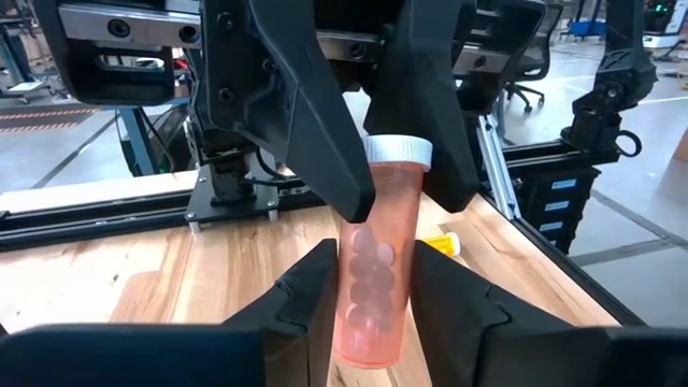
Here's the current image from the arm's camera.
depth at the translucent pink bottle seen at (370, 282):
3.8in
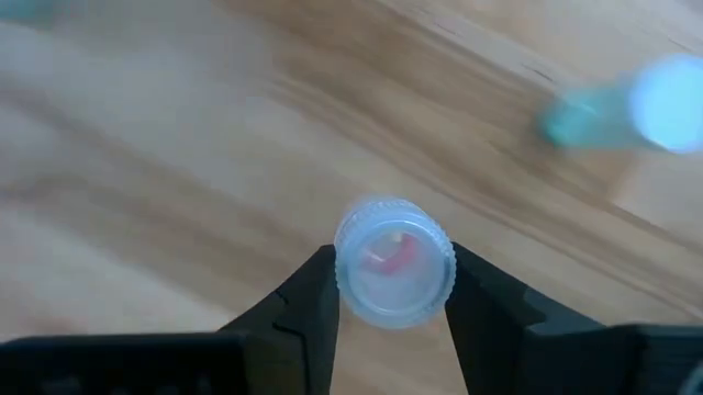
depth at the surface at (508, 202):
6.7in
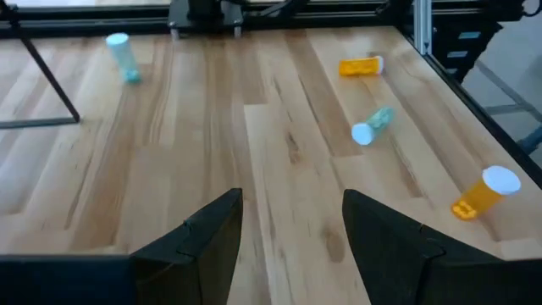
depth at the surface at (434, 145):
13.3in
